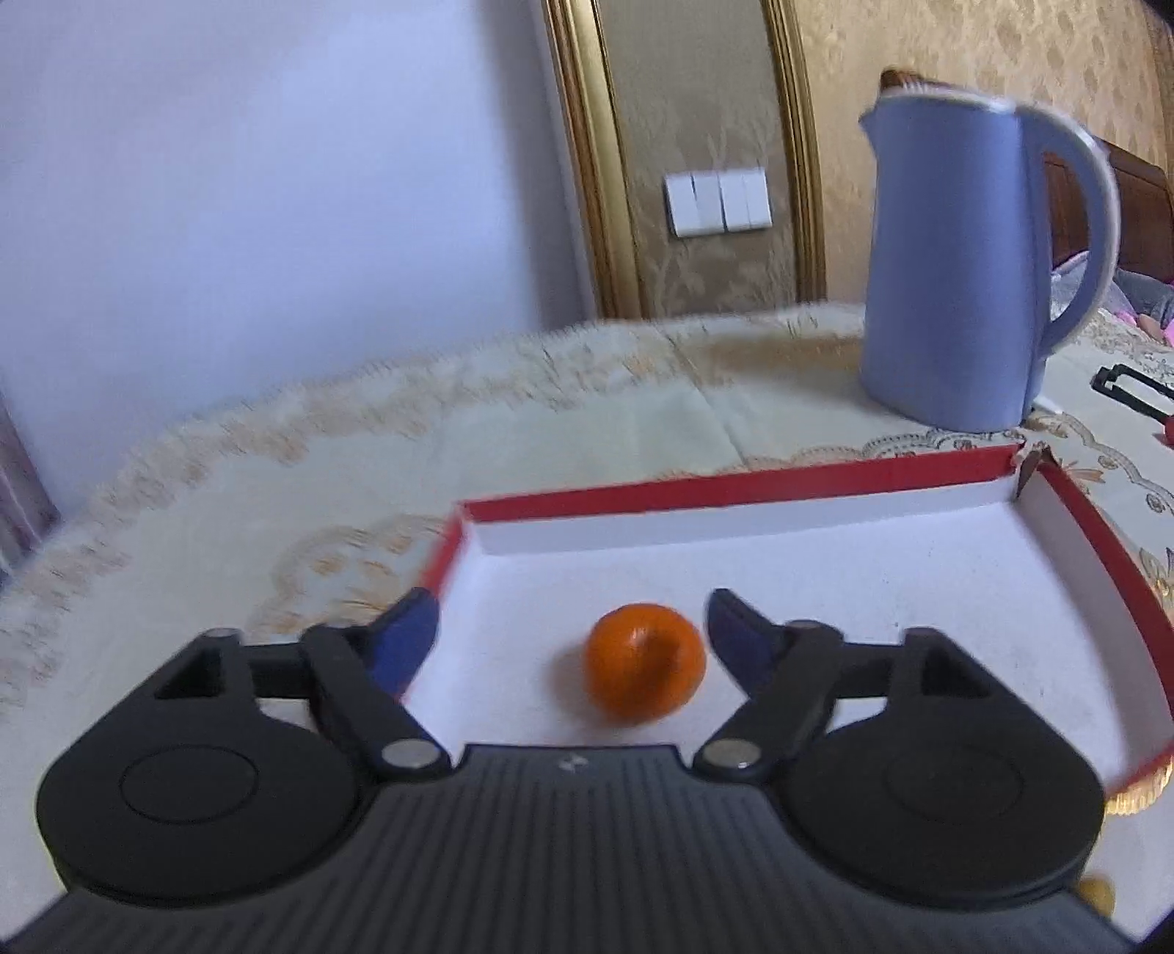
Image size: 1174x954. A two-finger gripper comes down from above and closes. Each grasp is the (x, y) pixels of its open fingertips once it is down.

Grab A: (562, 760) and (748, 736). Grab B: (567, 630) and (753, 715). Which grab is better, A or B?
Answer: B

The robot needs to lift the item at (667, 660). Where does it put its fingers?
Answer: [[561, 690], [731, 666]]

